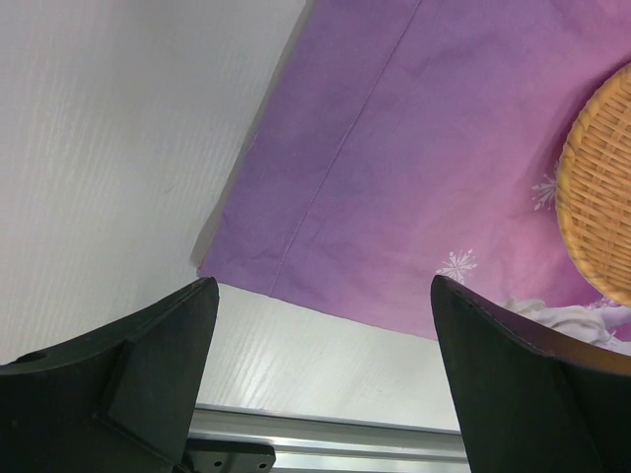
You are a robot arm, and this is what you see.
In gripper-forward terms, how far away is the wicker coaster at pixel (595, 172) from the tips in mm? Roughly is fine.
~138 mm
Is the wicker coaster at pixel (595, 172) to the gripper's left or to its right?
Right
